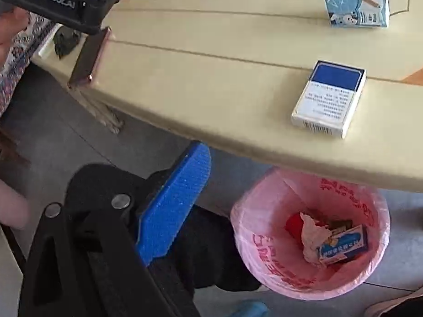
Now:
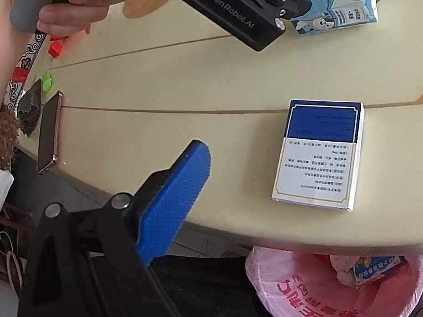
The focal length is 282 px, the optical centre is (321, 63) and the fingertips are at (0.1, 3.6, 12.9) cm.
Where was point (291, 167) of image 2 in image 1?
[309, 98]
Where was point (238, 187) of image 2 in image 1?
[263, 113]
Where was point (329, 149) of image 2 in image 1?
[337, 92]
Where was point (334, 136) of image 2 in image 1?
[343, 85]
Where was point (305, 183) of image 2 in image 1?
[316, 109]
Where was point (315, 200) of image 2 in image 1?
[321, 121]
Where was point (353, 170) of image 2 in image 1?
[350, 109]
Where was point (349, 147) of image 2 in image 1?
[351, 93]
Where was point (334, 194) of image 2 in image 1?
[334, 119]
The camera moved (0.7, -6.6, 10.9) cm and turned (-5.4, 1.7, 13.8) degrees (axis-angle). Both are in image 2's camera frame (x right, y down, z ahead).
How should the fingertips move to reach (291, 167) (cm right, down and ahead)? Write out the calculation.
Same point in image 1: (309, 98)
Lens distortion: small
Without the rotation = (309, 98) rotated by (5.4, -1.7, -13.8) degrees = (306, 74)
Shift in y = 74 − 167 = -93 px
Pixels from centre = 74 − 63 = 11 px
Depth = (focal length × move down − pixels from centre × move ahead) / shift = (282 × (-6.6) − 11 × 10.9) / (-93) = (-1861.2 − 119.9) / (-93) = -1981.1 / (-93) = 21.3 cm
Right of the camera ≈ -2.4 cm
Down from the camera ≈ 8.3 cm
From the fingertips = (right, down, depth) − fingertips = (-2.4, 8.3, 21.3) − (0.1, 3.6, 12.9) = (-2.5, 4.7, 8.4) cm
Between the fingers? no
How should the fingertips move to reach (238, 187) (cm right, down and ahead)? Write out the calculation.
Same point in image 1: (263, 113)
Lens distortion: too large to triangulate
Depth ≈ 22.9 cm
Right of the camera ≈ -7.5 cm
Down from the camera ≈ 11.3 cm
From the fingertips = (right, down, depth) − fingertips = (-7.5, 11.3, 22.9) − (0.1, 3.6, 12.9) = (-7.6, 7.7, 10.0) cm
Between the fingers? no
